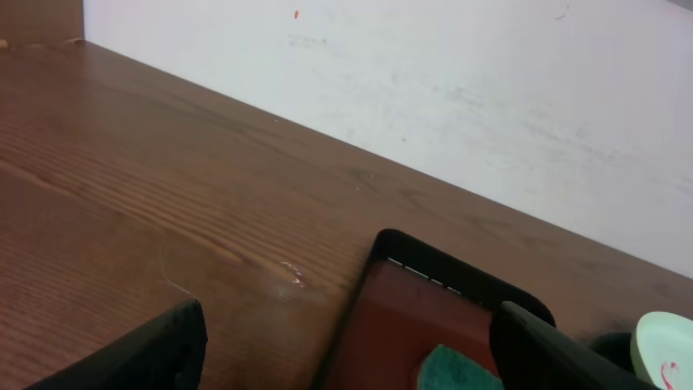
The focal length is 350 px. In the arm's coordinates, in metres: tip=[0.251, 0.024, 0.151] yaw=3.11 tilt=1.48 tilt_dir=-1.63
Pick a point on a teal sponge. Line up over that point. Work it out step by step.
Teal sponge: at (450, 373)
Where the gripper would land: below the image
Error right in the image ≈ 0.127 m
Error up in the image ≈ 0.088 m
Image right, in the arm's axes = (cos(yaw), sin(yaw)) = (cos(3.11), sin(3.11)) = (-1.000, 0.032)
Image up, in the arm's axes = (-sin(yaw), cos(yaw)) = (-0.032, -1.000)
Move = error right × image right + error up × image up = 0.127 × (-1.000, 0.032) + 0.088 × (-0.032, -1.000) = (-0.130, -0.084) m
New position = tip + move = (0.251, 0.024) + (-0.130, -0.084) = (0.121, -0.060) m
Distance to move = √((-0.130)² + (-0.084)²) = 0.155 m
Lined up before the move (within 0.02 m)? 0.155 ≥ 0.02, so no
